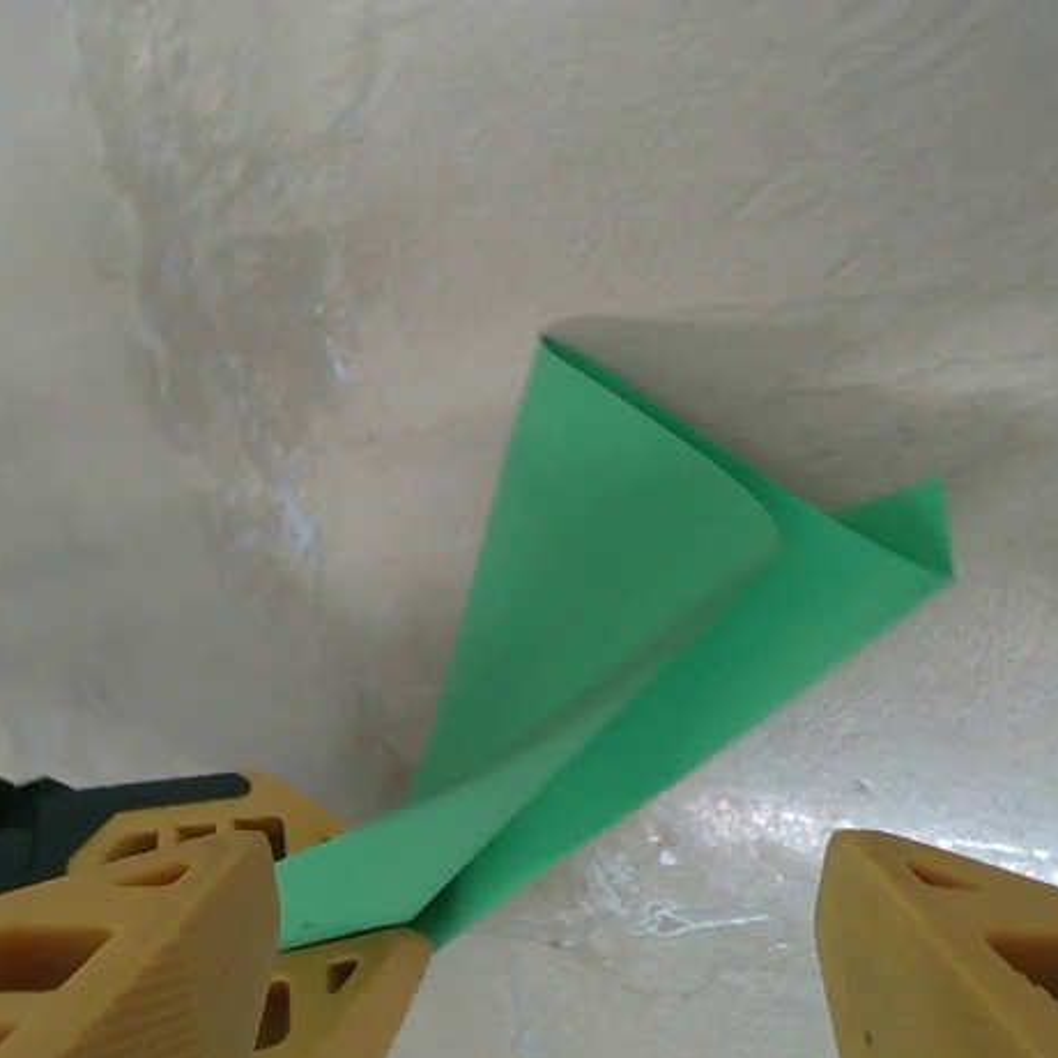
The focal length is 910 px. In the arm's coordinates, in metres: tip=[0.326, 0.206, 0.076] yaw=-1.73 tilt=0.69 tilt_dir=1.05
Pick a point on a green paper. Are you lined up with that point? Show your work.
Green paper: at (663, 596)
Where the gripper would land if it went straight down: (794, 686)
Offset right in the picture: about -0.023 m
Offset up in the picture: about 0.010 m
Picture right, in the arm's axes = (cos(yaw), sin(yaw)) = (cos(-1.73), sin(-1.73)) = (-0.159, -0.987)
Picture up, in the arm's axes = (-sin(yaw), cos(yaw)) = (0.987, -0.159)
Move = offset right * picture right + offset up * picture up = -0.023 * (-0.159, -0.987) + 0.010 * (0.987, -0.159) = (0.014, 0.021) m
Target = tip + move = (0.326, 0.206) + (0.014, 0.021) = (0.340, 0.227) m
Distance to move = sqrt(0.014^2 + 0.021^2) = 0.025 m
Lined up (within 0.02 m)? 0.025 >= 0.02, so no
